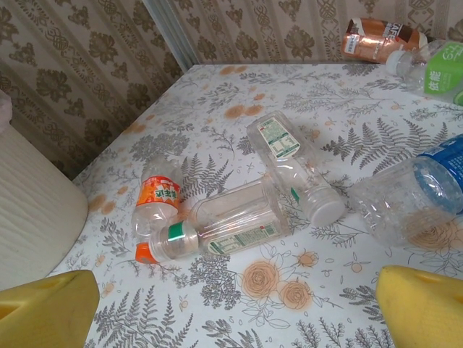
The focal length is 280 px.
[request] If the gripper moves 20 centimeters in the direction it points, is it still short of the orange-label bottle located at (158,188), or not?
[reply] yes
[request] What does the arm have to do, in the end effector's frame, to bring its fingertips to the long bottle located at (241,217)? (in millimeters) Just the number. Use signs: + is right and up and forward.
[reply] [9, -93, 177]
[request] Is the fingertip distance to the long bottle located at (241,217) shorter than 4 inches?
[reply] no
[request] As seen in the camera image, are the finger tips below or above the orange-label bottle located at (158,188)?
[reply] below
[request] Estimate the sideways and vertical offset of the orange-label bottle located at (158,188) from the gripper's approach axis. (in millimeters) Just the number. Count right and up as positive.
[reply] [-103, -111]
